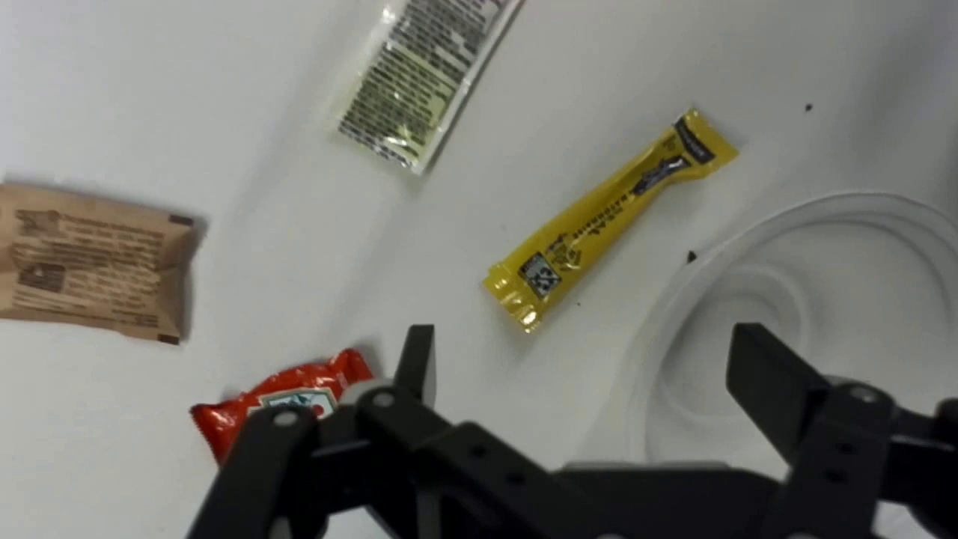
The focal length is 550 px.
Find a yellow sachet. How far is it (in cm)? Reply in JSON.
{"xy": [534, 278], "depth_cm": 22.0}
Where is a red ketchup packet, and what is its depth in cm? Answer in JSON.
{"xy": [310, 384], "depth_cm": 21.2}
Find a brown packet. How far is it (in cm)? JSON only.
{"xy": [94, 251], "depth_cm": 17.9}
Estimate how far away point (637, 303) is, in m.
0.237
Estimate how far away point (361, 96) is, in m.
0.189
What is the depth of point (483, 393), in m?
0.235
